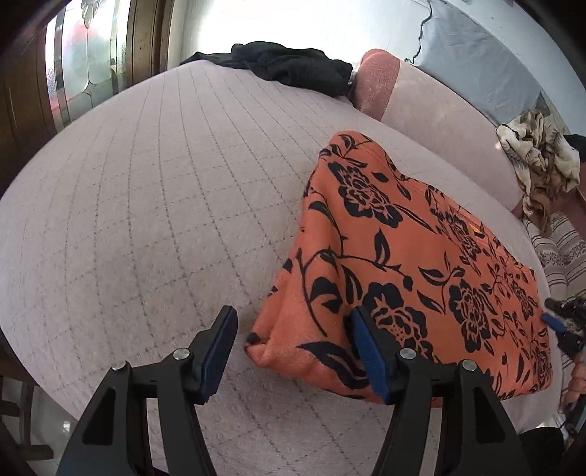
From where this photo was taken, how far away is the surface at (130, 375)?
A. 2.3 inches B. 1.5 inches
A

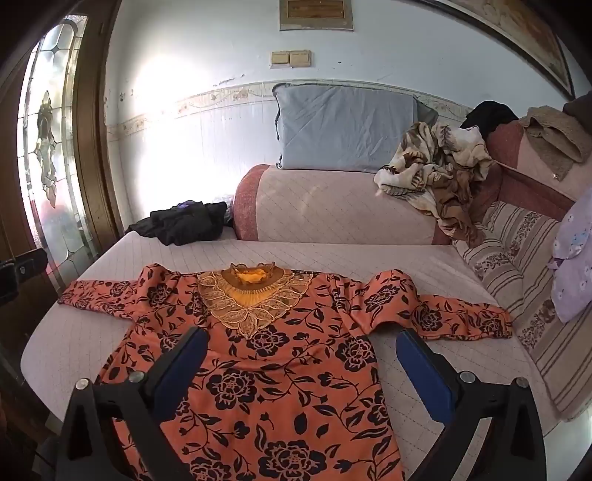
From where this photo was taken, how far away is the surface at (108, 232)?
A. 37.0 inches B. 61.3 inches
A

